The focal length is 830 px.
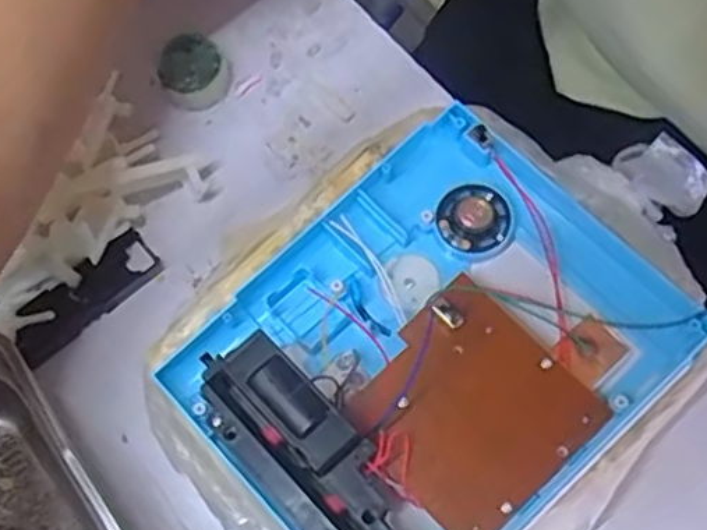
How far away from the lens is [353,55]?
0.40 meters

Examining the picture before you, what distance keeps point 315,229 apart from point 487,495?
118mm

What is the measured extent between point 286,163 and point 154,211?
65 millimetres

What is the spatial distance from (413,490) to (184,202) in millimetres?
171

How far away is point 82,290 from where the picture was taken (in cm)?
36.1

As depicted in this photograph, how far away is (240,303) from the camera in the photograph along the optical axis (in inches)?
12.53

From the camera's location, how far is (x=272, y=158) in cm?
38.7

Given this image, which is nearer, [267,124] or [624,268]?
[624,268]

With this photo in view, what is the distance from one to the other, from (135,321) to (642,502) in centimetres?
22.1

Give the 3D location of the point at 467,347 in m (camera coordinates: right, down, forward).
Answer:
(0.042, 0.031, 0.309)

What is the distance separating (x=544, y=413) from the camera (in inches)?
11.78

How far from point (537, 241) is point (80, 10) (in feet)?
0.62

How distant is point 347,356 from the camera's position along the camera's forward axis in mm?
316

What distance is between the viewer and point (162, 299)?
36.5cm

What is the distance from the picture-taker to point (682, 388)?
0.989ft

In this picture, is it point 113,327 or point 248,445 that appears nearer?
point 248,445

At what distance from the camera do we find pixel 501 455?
0.29 m

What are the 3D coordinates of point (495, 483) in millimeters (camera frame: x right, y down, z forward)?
(50, 77, 292)

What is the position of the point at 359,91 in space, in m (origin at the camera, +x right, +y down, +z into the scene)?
(0.002, -0.081, 0.396)

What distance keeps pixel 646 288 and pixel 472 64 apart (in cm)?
19.6

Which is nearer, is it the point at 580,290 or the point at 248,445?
the point at 248,445

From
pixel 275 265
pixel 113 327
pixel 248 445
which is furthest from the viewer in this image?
pixel 113 327

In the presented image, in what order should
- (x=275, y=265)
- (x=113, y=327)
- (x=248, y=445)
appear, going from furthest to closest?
(x=113, y=327)
(x=275, y=265)
(x=248, y=445)
